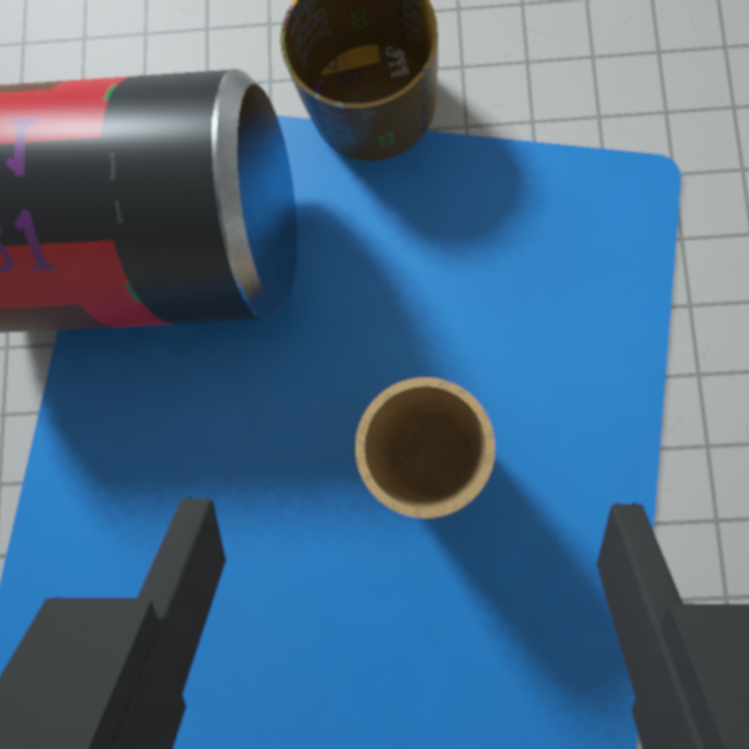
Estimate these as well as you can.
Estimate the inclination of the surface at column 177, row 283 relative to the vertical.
31°
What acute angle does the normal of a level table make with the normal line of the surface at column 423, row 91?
88°
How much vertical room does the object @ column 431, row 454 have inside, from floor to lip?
54 mm
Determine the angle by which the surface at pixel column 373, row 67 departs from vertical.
90°
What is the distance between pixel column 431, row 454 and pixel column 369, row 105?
115 mm
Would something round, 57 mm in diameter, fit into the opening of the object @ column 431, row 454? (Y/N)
N
